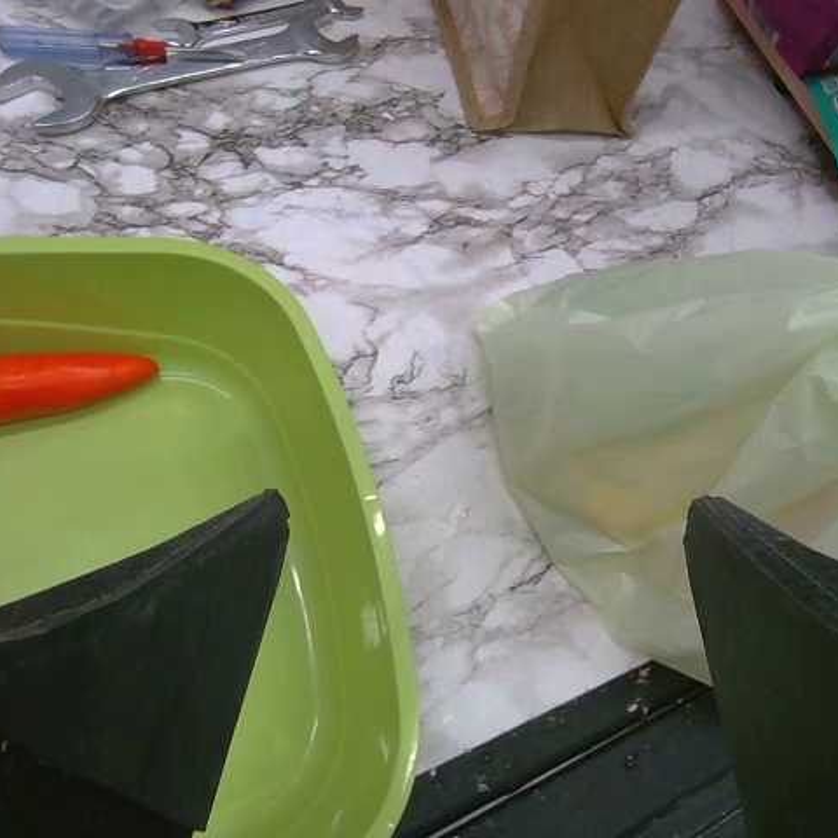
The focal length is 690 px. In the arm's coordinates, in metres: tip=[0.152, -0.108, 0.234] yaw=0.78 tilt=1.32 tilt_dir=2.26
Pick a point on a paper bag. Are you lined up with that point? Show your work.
Paper bag: pixel (542, 65)
Going straight down, the gripper lands at: (375, 619)
Error right in the image ≈ 0.090 m
Error up in the image ≈ 0.403 m
Image right, in the arm's axes = (cos(yaw), sin(yaw)) = (cos(0.78), sin(0.78)) = (0.711, 0.703)
Image up, in the arm's axes = (-sin(yaw), cos(yaw)) = (-0.703, 0.711)
Move = error right * image right + error up * image up = 0.090 * (0.711, 0.703) + 0.403 * (-0.703, 0.711) = (-0.219, 0.350) m
New position = tip + move = (0.152, -0.108) + (-0.219, 0.350) = (-0.067, 0.242) m
Length of the move = sqrt((-0.219)^2 + 0.350^2) = 0.413 m
Lined up (within 0.02 m)? 0.413 >= 0.02, so no
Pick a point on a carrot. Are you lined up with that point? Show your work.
Carrot: pixel (7, 388)
Going straight down, the gripper lands at: (375, 619)
Error right in the image ≈ -0.167 m
Error up in the image ≈ 0.099 m
Image right, in the arm's axes = (cos(yaw), sin(yaw)) = (cos(0.78), sin(0.78)) = (0.711, 0.703)
Image up, in the arm's axes = (-sin(yaw), cos(yaw)) = (-0.703, 0.711)
Move = error right * image right + error up * image up = -0.167 * (0.711, 0.703) + 0.099 * (-0.703, 0.711) = (-0.188, -0.047) m
New position = tip + move = (0.152, -0.108) + (-0.188, -0.047) = (-0.036, -0.155) m
Length of the move = sqrt((-0.188)^2 + (-0.047)^2) = 0.194 m
Lined up (within 0.02 m)? 0.194 >= 0.02, so no
